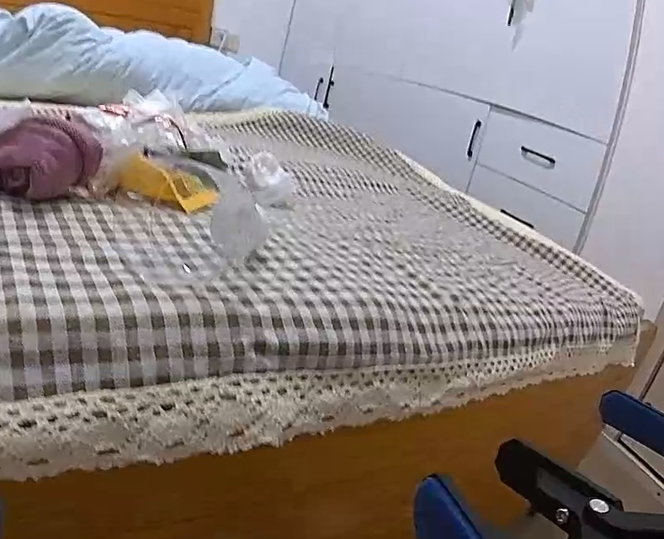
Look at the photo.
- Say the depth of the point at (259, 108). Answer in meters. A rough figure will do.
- 1.14 meters
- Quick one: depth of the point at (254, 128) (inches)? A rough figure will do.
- 43 inches
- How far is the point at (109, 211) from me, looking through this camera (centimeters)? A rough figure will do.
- 31 centimeters
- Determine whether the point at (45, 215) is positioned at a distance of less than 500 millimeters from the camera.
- yes
